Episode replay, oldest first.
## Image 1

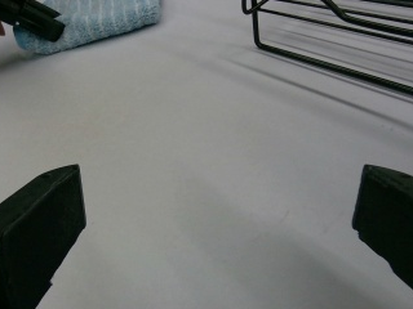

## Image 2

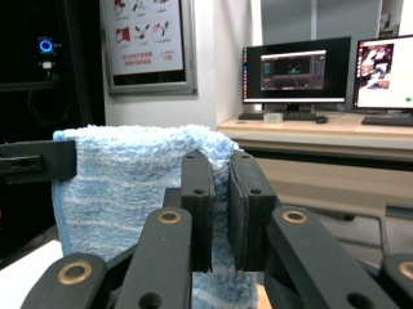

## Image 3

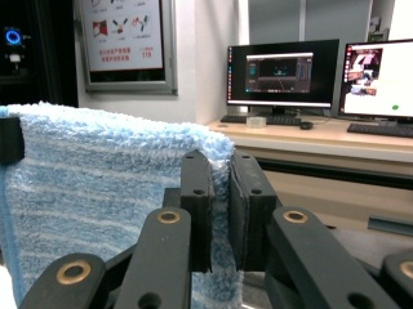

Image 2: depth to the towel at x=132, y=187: 5.7 in
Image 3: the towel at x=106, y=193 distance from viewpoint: 5.0 in
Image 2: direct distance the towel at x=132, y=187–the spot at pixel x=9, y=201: 67.2 in
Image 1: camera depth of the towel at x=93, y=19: 11.5 in
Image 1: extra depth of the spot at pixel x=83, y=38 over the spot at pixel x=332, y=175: 5.7 in
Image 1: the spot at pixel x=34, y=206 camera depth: 2.5 in
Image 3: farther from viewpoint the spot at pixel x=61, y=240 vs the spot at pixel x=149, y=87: The spot at pixel x=149, y=87
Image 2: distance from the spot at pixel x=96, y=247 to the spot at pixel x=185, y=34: 58.0 in
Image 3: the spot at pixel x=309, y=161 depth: 49.5 in
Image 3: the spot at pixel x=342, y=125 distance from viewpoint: 57.6 in
